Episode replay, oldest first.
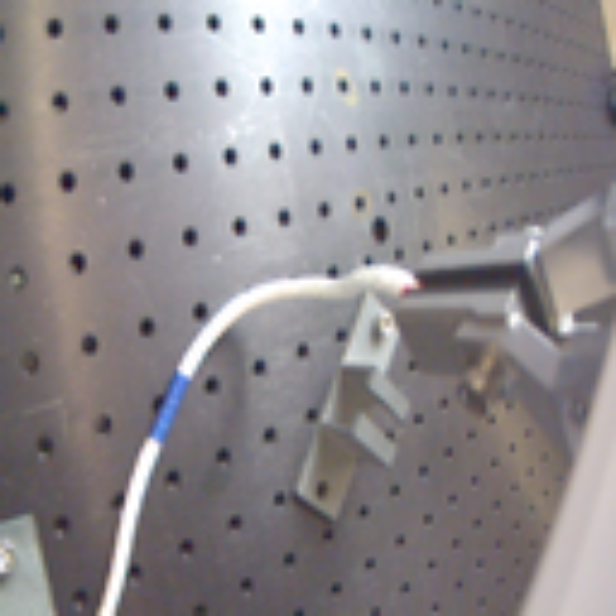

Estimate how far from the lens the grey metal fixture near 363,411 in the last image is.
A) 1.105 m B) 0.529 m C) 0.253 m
C) 0.253 m
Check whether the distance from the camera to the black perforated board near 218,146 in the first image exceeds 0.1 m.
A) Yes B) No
A) Yes
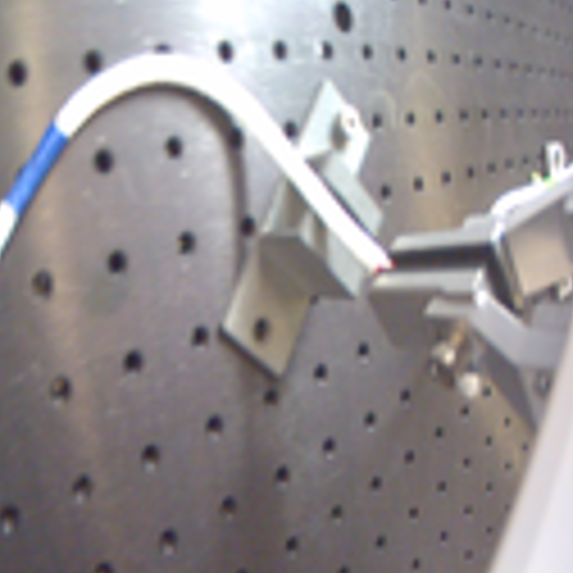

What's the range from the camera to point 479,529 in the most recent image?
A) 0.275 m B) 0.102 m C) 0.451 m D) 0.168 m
A) 0.275 m
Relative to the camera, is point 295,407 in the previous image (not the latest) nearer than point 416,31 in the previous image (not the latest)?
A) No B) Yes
B) Yes
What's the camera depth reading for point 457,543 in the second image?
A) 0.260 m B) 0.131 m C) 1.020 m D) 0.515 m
A) 0.260 m
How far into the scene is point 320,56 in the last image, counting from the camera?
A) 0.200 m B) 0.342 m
A) 0.200 m
